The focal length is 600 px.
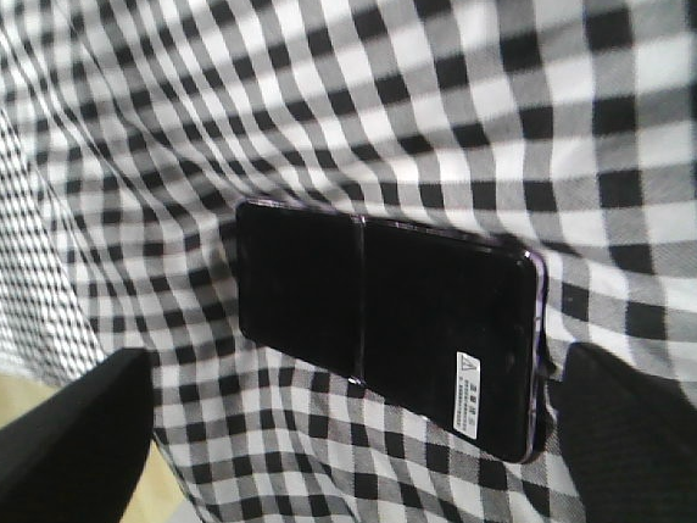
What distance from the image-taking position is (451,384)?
221mm

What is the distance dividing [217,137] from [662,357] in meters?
0.19

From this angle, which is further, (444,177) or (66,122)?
(66,122)

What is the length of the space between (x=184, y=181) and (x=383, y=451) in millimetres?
157

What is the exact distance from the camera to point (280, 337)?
0.29 m

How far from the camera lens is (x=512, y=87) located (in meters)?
0.15

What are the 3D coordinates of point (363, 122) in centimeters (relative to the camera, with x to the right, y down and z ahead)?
(0.5, -4.5, 19.3)

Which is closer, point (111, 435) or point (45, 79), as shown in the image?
point (111, 435)

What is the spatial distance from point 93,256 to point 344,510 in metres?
0.19

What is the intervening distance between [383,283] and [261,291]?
0.08 m

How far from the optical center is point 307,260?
269mm

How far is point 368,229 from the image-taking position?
0.24m

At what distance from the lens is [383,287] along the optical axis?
0.781 feet

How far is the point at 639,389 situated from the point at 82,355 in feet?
2.13

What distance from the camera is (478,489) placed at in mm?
221

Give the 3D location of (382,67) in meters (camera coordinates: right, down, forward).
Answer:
(0.010, -0.057, 0.176)

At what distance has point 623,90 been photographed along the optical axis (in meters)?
0.14

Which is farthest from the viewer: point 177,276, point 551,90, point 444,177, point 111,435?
point 177,276

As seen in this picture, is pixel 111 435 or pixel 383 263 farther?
pixel 383 263

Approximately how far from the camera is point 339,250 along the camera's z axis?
25.4cm

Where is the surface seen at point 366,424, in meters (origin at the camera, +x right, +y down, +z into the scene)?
(0.008, 0.069, 0.259)

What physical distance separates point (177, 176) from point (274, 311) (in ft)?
0.27

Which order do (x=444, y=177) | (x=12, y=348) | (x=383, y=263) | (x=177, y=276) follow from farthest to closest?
1. (x=12, y=348)
2. (x=177, y=276)
3. (x=383, y=263)
4. (x=444, y=177)
